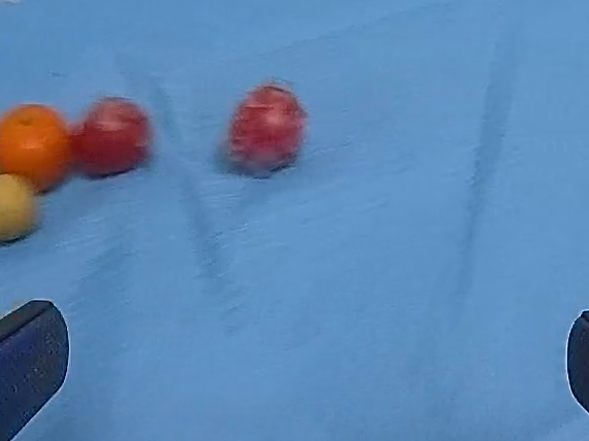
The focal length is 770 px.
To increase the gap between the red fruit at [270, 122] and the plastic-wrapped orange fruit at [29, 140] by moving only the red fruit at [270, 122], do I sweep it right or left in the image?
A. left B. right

B

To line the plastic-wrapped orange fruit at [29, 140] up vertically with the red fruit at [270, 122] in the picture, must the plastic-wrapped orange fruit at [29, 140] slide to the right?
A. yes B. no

A

